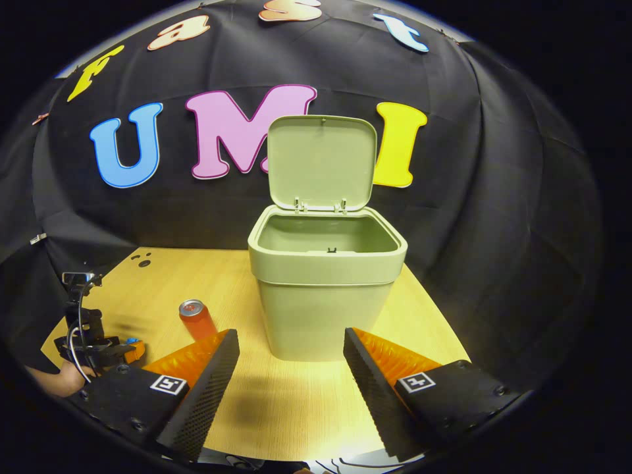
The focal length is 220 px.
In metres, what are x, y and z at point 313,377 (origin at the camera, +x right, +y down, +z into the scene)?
(0.005, 0.305, 0.323)

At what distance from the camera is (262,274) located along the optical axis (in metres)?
0.239

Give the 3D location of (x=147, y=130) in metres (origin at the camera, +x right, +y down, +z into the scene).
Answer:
(-0.470, -0.367, 0.383)

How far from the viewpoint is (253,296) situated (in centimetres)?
54.5

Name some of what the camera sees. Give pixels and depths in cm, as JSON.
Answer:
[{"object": "bin", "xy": [322, 309], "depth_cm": 26.9}, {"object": "can", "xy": [196, 319], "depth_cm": 32.4}]

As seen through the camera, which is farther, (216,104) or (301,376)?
(216,104)

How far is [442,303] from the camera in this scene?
73.5 centimetres

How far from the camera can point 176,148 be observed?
455 mm

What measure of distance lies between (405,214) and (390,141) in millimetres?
286

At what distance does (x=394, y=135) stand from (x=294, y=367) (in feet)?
2.255

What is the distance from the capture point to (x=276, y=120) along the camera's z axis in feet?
0.995

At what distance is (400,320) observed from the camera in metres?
0.467

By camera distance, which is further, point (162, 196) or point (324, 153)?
point (162, 196)

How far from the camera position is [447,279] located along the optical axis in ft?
2.378

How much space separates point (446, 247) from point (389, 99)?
63.4 cm

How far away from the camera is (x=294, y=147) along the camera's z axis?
13.24 inches

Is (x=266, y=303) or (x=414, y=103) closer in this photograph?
(x=266, y=303)

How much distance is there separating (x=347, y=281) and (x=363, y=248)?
198 millimetres
